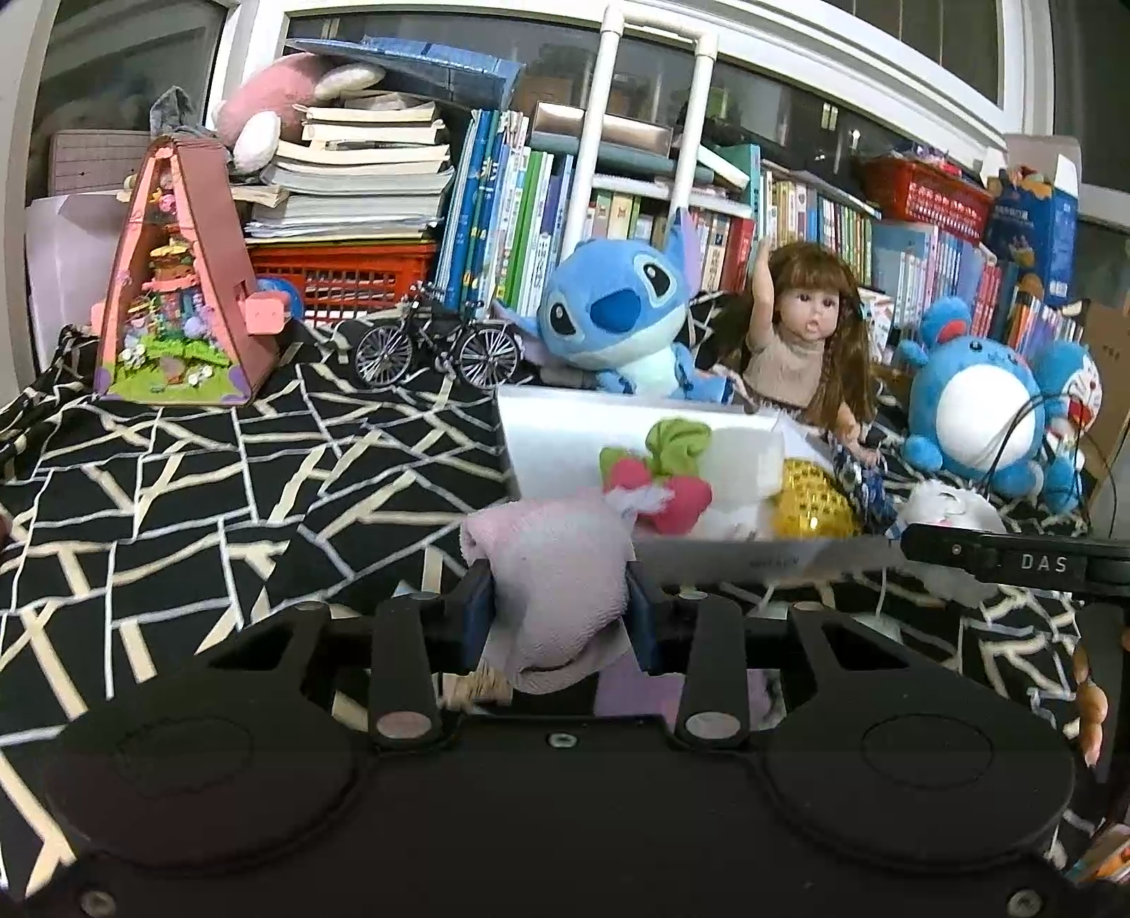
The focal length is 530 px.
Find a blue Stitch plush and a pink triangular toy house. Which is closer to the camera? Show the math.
Blue Stitch plush: pixel (609, 317), depth ~ 47.4 cm
Pink triangular toy house: pixel (186, 326), depth ~ 38.3 cm
Comparison: 38.3 < 47.4
Closer to the camera: pink triangular toy house
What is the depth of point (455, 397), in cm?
51.6
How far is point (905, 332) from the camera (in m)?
0.644
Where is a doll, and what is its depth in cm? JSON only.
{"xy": [794, 342], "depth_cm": 53.9}
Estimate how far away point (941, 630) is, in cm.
28.1
